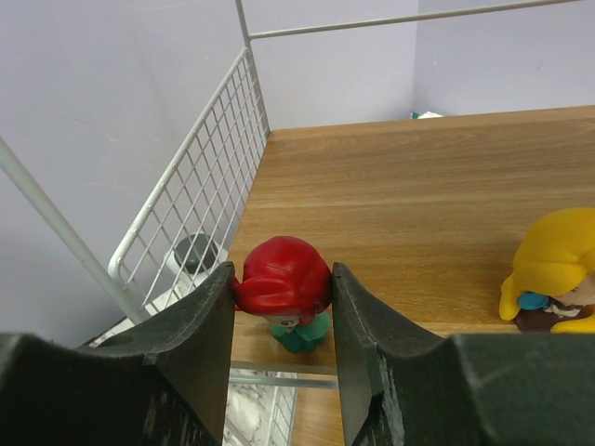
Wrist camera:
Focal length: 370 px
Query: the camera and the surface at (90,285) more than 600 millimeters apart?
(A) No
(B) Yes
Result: A
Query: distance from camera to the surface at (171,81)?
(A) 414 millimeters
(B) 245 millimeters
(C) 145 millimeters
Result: A
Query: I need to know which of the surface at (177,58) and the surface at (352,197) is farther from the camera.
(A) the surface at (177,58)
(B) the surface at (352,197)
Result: A
